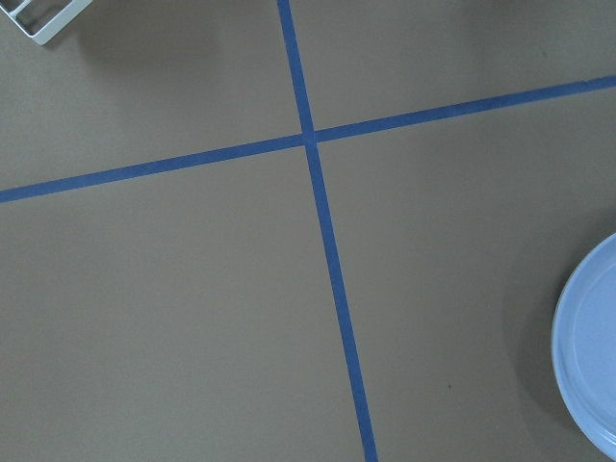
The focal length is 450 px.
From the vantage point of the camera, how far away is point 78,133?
36.5 centimetres

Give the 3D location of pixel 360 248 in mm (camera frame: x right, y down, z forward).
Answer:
(42, 12, 362)

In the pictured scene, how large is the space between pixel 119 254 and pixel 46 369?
10.9 centimetres

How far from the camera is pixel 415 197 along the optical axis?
363 millimetres

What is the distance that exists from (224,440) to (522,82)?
377 mm

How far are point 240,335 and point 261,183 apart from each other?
4.88 inches

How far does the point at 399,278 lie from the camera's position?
0.361 m

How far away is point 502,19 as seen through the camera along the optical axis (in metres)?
0.367

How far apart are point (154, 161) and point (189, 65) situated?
0.083m

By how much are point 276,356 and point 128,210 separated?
168 millimetres

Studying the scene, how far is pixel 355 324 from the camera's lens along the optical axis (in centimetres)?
36.0

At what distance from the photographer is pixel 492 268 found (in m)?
0.362

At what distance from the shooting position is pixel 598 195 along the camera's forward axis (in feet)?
1.192

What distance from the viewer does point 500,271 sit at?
0.362m

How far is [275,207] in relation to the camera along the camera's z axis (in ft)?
1.191

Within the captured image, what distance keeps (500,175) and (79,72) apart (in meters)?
0.354

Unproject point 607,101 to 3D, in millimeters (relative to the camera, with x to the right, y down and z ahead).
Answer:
(245, -108, 365)

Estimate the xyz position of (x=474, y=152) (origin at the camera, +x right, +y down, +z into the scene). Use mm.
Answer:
(135, -66, 364)
